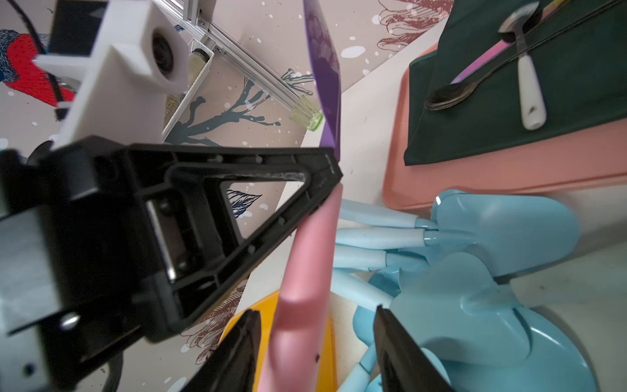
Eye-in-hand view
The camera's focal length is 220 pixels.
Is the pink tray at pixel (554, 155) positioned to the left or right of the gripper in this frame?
right
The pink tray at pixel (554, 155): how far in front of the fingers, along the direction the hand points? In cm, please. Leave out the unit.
11.2
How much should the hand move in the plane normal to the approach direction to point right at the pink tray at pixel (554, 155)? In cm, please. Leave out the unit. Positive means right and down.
[19.4, -3.3]
